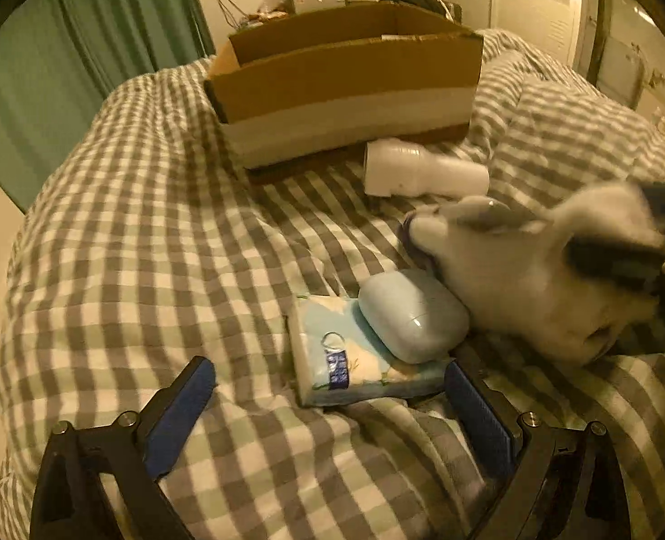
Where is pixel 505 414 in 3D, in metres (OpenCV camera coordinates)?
(0.054, 0.044, 0.065)

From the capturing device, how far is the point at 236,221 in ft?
0.576

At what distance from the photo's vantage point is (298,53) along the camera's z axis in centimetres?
13.8

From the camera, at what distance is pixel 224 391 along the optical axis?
96 millimetres

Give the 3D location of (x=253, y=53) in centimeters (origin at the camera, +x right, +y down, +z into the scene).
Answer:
(-9.5, -26.5, 25.4)

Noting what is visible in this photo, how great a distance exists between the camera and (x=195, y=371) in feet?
0.278

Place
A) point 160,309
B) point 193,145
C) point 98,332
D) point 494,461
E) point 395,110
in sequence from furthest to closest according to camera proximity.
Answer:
1. point 193,145
2. point 395,110
3. point 160,309
4. point 98,332
5. point 494,461

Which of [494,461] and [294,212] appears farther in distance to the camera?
[294,212]

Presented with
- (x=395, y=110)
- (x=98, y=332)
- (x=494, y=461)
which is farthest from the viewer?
(x=395, y=110)

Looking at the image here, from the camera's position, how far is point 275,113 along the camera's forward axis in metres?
0.175

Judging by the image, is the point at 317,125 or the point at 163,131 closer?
the point at 317,125

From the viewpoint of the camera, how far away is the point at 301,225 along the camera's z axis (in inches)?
7.68

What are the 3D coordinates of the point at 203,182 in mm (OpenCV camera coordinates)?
(-109, -76, 212)

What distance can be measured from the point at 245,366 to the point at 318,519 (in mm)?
70

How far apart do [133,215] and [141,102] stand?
0.797ft

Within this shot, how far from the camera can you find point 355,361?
105 millimetres

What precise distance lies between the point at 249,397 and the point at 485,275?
10.9 cm

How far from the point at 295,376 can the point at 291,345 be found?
0.053 feet

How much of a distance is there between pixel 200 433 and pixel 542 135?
0.280 m

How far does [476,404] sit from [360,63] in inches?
7.98

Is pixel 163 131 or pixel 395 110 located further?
pixel 163 131

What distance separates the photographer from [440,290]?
0.394ft

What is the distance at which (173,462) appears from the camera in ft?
0.192
